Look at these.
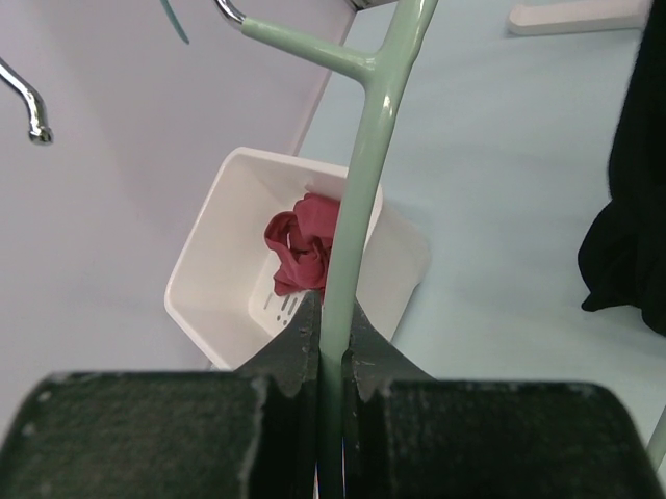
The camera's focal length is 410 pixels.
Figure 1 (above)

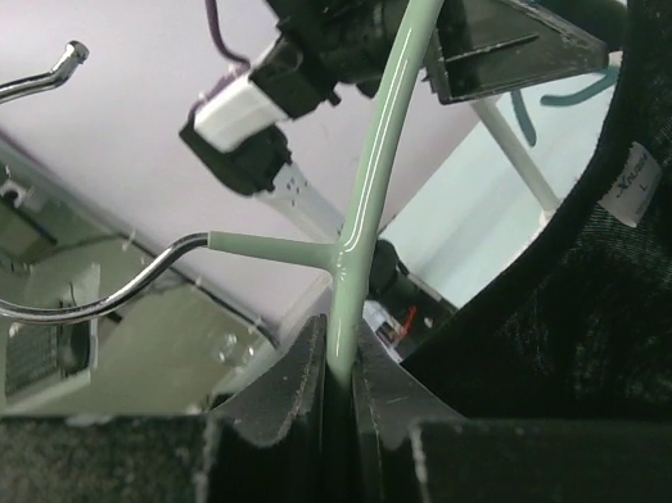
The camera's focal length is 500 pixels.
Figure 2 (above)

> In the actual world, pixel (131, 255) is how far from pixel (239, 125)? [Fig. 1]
29.8 cm
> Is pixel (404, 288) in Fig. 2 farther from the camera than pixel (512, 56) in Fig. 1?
yes
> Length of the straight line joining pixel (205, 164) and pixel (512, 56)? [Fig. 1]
51.5 cm
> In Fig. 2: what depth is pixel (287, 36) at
38.2 cm
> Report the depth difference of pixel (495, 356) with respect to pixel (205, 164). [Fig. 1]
-26.0 cm
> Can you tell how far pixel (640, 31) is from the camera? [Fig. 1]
46.3 cm
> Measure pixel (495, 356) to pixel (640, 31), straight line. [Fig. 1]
40.7 cm
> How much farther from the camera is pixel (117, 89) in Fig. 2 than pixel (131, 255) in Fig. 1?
21.0 cm
